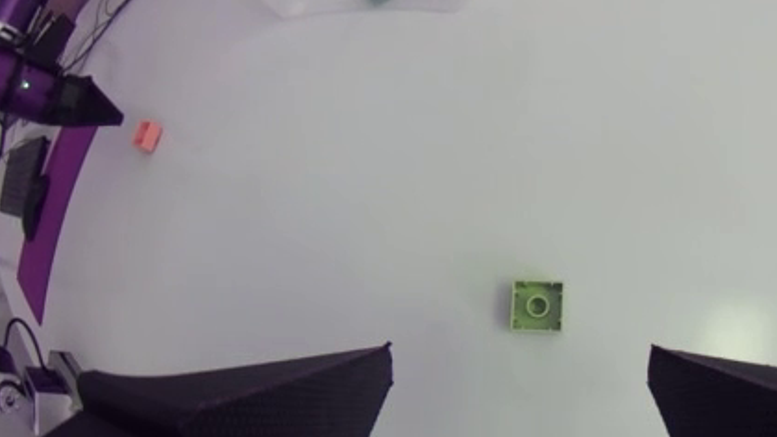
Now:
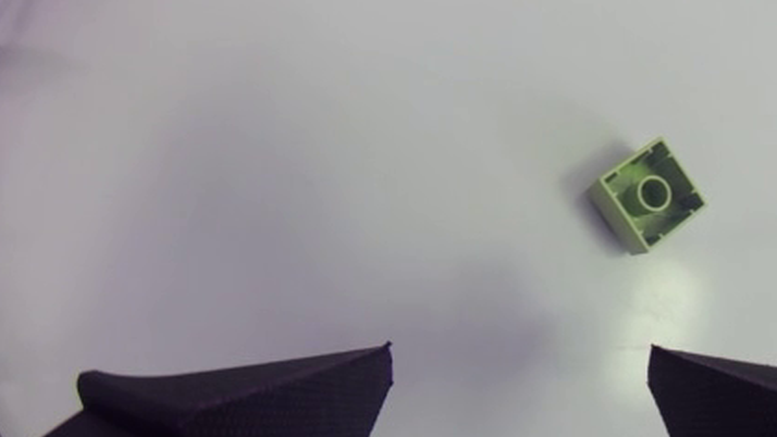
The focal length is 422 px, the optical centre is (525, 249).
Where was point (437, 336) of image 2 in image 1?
[609, 300]
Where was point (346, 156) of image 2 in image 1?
[546, 200]
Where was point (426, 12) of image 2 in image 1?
[580, 112]
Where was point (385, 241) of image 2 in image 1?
[576, 248]
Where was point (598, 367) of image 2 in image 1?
[701, 315]
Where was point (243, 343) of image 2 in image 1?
[476, 316]
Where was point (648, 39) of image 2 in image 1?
[710, 123]
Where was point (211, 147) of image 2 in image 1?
[443, 192]
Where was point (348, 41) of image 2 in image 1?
[534, 130]
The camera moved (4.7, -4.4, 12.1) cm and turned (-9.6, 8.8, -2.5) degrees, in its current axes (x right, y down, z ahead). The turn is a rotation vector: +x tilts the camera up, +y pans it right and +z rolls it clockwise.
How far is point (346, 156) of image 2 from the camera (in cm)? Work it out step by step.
In image 1: (546, 200)
Lens distortion: too large to triangulate
Depth ≈ 15.9 cm
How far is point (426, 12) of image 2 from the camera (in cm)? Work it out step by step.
In image 1: (580, 112)
Lens distortion: too large to triangulate
Depth ≈ 16.7 cm
